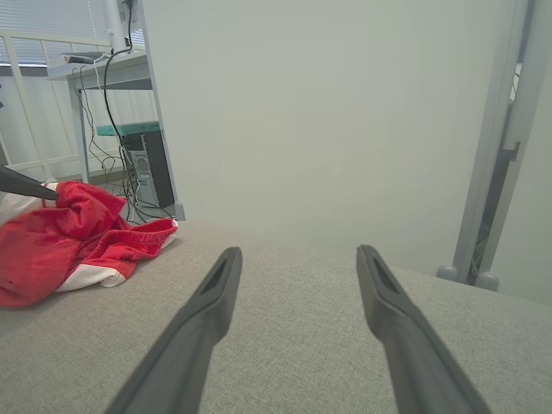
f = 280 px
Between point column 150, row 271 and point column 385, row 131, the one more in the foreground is point column 150, row 271.
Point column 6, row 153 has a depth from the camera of 200 cm.
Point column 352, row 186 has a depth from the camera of 66 cm.
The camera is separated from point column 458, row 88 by 49 cm.
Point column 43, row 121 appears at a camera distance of 212 cm.
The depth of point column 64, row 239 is 35 cm.
